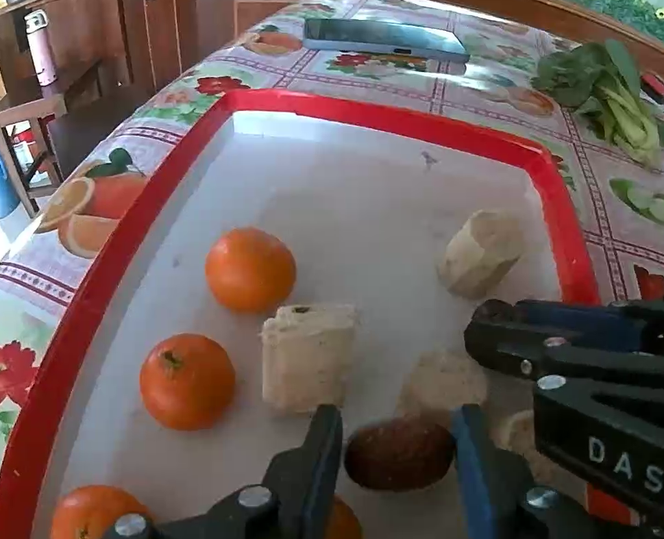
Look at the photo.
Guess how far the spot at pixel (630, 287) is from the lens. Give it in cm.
19.5 centimetres from the camera.

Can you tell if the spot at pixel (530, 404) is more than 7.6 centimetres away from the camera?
Yes

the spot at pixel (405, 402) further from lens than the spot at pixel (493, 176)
No

